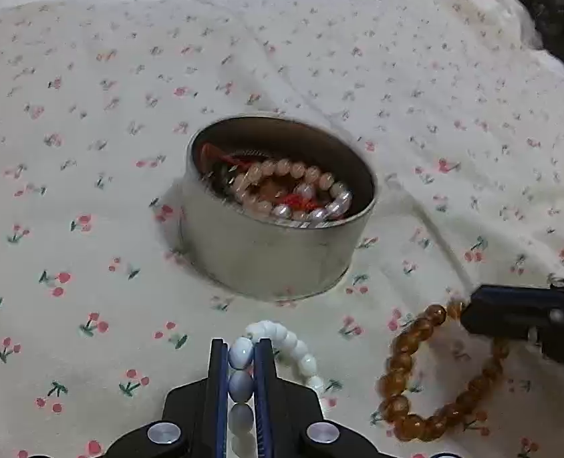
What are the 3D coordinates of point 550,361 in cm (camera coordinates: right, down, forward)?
(15.6, 7.2, 19.1)

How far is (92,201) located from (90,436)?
0.13m

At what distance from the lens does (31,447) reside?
4.71 inches

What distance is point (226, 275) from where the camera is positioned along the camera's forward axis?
0.631 feet

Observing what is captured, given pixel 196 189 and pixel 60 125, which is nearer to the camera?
pixel 196 189

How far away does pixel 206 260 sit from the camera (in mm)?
195

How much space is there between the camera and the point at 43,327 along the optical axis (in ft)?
0.49

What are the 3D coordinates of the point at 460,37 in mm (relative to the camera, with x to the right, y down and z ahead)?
(286, -299, 555)

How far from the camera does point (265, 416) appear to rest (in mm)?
84

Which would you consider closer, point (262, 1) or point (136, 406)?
point (136, 406)

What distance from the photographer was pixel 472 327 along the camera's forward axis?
0.592ft

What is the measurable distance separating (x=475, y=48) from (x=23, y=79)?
60.2 centimetres

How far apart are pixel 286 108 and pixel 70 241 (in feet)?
0.62

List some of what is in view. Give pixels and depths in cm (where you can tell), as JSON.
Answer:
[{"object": "round metal tin", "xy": [276, 241], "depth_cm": 17.2}, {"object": "white bead bracelet", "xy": [296, 355]}]

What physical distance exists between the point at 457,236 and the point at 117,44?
332 millimetres

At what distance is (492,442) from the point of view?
0.529 feet

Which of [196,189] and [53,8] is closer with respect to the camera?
[196,189]

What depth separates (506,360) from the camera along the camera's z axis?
7.57 inches
